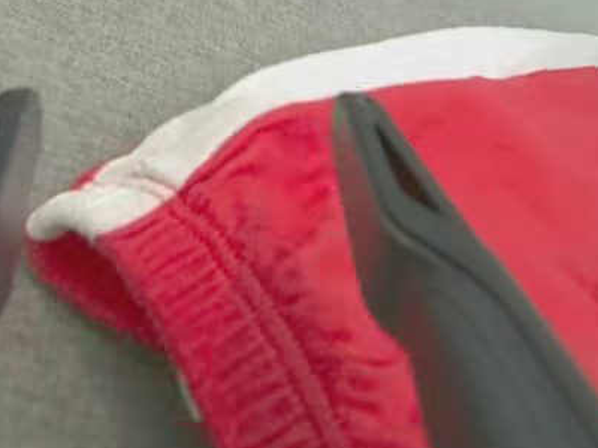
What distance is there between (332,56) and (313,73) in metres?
0.017

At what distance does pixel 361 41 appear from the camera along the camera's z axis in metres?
0.241

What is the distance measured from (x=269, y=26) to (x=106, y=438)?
128mm

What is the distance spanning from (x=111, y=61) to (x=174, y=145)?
32 mm

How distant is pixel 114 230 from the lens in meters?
0.135

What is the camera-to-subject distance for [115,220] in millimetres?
135

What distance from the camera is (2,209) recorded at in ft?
0.278

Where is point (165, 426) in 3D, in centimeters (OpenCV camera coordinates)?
(-2.5, 3.7, 14.3)

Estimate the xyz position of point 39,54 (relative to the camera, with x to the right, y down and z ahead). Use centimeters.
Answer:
(-5.8, -3.8, 15.7)

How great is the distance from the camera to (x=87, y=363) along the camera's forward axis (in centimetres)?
13.8

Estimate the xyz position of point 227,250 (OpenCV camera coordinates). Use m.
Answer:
(-0.013, 0.005, 0.139)

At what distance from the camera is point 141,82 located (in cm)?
17.3

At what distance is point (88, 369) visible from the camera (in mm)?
138

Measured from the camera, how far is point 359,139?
97 millimetres

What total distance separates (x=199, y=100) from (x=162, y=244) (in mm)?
57

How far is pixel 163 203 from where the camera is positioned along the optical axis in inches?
5.56

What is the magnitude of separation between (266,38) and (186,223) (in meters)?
0.090
